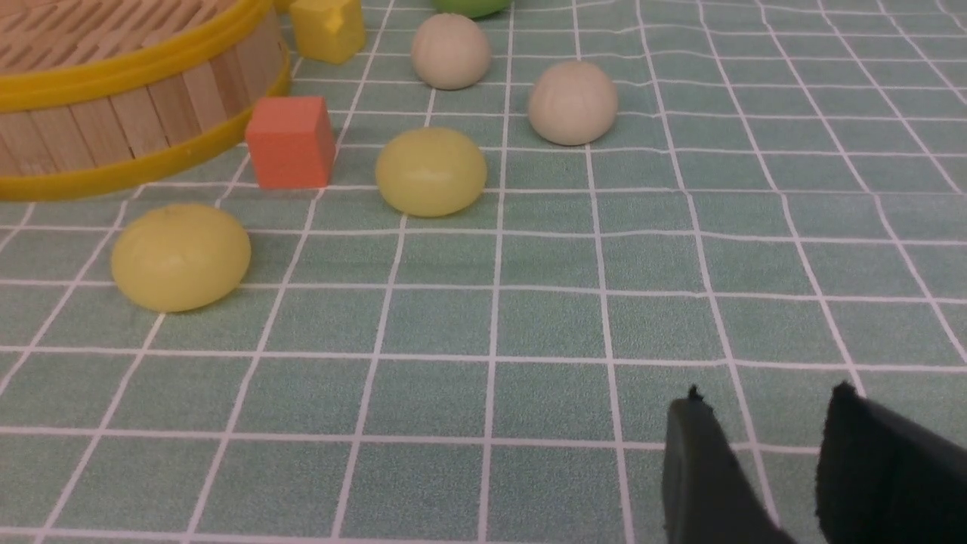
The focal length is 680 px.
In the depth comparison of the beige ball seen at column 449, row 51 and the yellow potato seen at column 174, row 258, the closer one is the yellow potato.
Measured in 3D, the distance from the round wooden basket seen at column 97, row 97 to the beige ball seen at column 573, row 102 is 24 centimetres.
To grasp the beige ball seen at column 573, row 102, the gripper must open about 5 centimetres.
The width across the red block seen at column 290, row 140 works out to 5 centimetres.
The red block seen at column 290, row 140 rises 4 centimetres from the table.
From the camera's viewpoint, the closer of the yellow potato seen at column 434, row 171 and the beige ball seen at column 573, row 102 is the yellow potato.
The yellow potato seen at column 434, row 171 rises 4 centimetres from the table.
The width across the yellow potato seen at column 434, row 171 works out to 5 centimetres.
